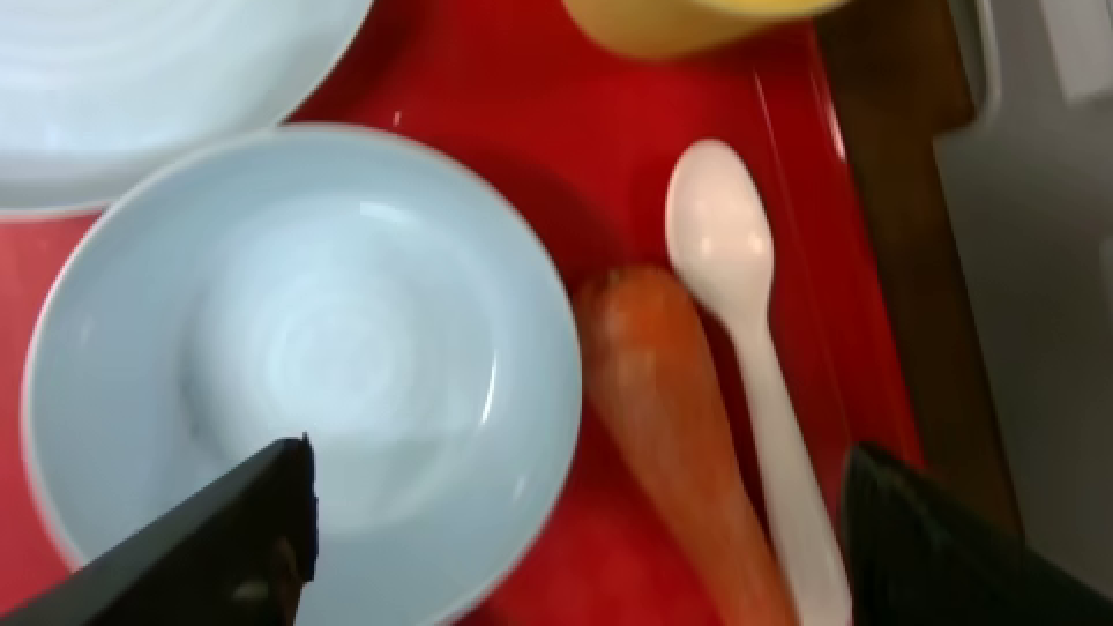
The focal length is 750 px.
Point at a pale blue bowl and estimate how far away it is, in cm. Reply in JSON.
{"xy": [312, 292], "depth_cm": 20.6}
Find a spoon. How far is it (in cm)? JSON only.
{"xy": [716, 232], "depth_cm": 22.1}
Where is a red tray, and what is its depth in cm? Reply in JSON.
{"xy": [472, 70], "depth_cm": 21.9}
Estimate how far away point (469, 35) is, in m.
0.219
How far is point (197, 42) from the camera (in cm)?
20.3
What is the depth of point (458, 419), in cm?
21.5
